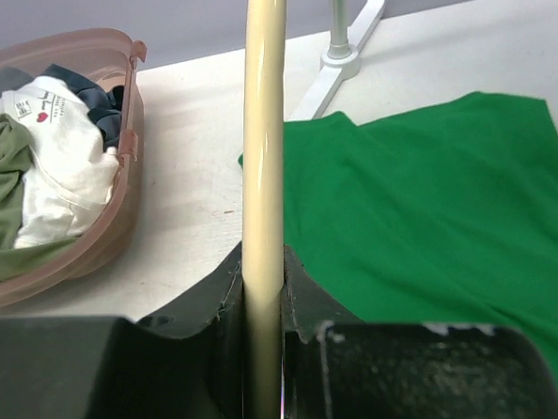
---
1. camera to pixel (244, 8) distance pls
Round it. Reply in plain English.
In this image, the depth of pixel (244, 8) is roughly 62 cm.
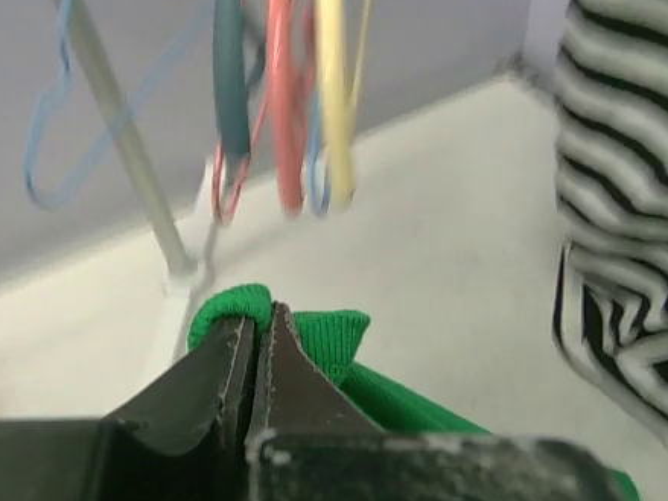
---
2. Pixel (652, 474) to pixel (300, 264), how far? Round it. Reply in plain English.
Pixel (300, 264) lies at a distance from pixel (652, 474) of about 39 cm.
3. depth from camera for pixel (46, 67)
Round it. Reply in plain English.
In this image, the depth of pixel (46, 67) is roughly 59 cm.
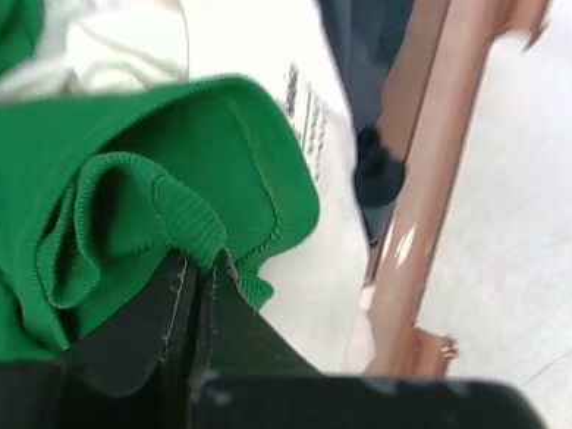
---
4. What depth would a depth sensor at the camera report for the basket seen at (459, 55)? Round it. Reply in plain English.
From the lens, the basket seen at (459, 55) is about 29 cm away.
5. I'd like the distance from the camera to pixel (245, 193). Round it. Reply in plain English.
The image puts pixel (245, 193) at a depth of 18 cm.
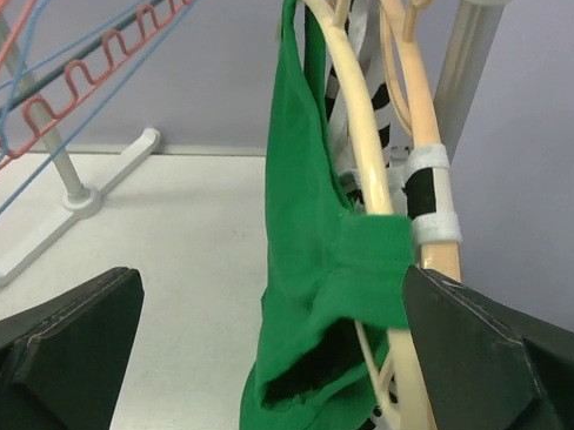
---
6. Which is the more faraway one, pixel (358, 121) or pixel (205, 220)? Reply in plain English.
Between pixel (205, 220) and pixel (358, 121), the one that lies farther from the camera is pixel (205, 220).
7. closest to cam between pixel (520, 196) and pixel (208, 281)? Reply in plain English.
For pixel (520, 196) versus pixel (208, 281), closer to the camera is pixel (520, 196).
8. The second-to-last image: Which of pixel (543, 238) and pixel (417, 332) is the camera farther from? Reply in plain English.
Of pixel (543, 238) and pixel (417, 332), the one with the larger depth is pixel (543, 238).
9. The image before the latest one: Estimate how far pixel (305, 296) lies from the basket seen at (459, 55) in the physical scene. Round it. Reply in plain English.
The basket seen at (459, 55) and pixel (305, 296) are 14 cm apart.
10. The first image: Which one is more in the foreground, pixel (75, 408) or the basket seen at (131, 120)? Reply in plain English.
Of pixel (75, 408) and the basket seen at (131, 120), the one in front from the camera's view is pixel (75, 408).
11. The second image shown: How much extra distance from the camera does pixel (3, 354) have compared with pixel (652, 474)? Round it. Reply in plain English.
Pixel (3, 354) is farther from the camera than pixel (652, 474) by 13 cm.
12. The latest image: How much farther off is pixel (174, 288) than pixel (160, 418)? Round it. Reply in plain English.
Pixel (174, 288) is farther from the camera than pixel (160, 418) by 11 cm.
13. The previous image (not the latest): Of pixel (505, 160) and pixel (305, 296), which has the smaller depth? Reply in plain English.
In the comparison between pixel (505, 160) and pixel (305, 296), the closer to the camera is pixel (305, 296).
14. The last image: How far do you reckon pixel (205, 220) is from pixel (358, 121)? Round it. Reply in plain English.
Straight-line distance, pixel (205, 220) to pixel (358, 121): 58 cm.
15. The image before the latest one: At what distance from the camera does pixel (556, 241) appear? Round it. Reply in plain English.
Seen from the camera, pixel (556, 241) lies at a depth of 39 cm.
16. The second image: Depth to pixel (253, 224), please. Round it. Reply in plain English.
Looking through the camera, pixel (253, 224) is about 74 cm away.
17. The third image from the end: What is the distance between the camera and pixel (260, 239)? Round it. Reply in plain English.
The camera's distance to pixel (260, 239) comes out to 72 cm.
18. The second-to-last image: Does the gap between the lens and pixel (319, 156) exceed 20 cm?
Yes.
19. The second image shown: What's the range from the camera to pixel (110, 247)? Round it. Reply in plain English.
From the lens, pixel (110, 247) is about 73 cm away.
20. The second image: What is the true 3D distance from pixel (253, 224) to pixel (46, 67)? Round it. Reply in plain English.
Measured in 3D, the distance from pixel (253, 224) to pixel (46, 67) is 29 cm.
